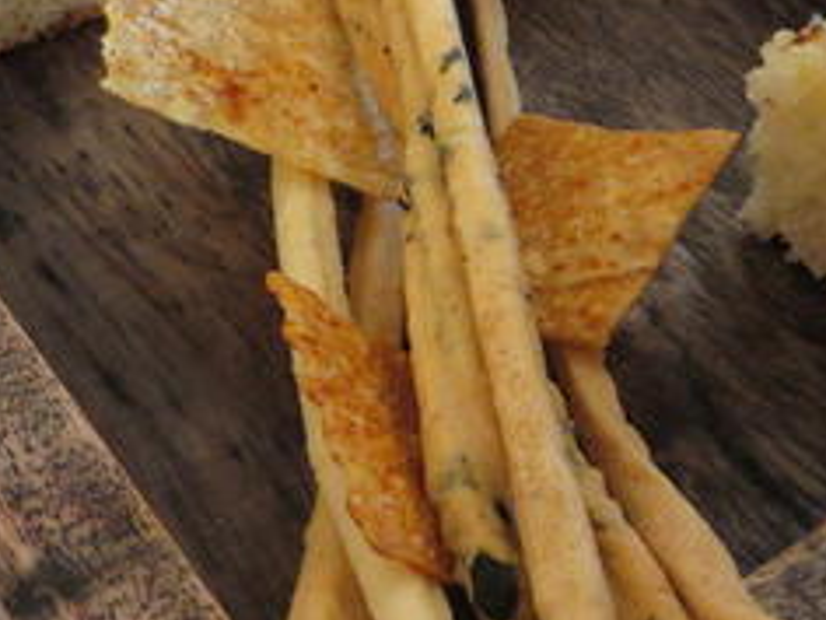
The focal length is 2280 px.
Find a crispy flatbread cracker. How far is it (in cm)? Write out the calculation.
Location: (365, 425)
Opposite edges: (278, 271), (432, 579)
Span in the image = √((432 − 278)² + (579 − 271)²) = 344 px
Physical span ≈ 3.7 cm
Depth = focal length × physical span ÷ span in the image = 2280 × 3.7 ÷ 344 = 24.5 cm
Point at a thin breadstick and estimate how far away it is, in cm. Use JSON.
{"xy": [537, 450], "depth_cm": 23.2}
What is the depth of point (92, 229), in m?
0.302
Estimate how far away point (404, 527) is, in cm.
23.3
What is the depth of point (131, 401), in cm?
28.0
